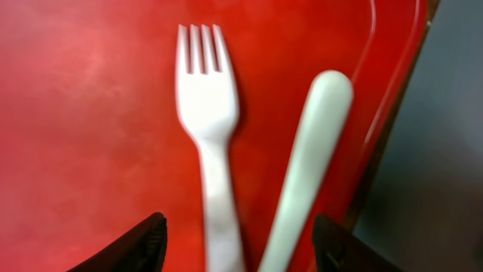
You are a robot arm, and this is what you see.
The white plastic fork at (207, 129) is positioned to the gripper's left.
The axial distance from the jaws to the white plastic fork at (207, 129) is 32 millimeters.
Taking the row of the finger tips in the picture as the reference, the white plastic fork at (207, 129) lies above it.
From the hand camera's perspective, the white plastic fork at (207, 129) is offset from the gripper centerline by 27 millimeters up.
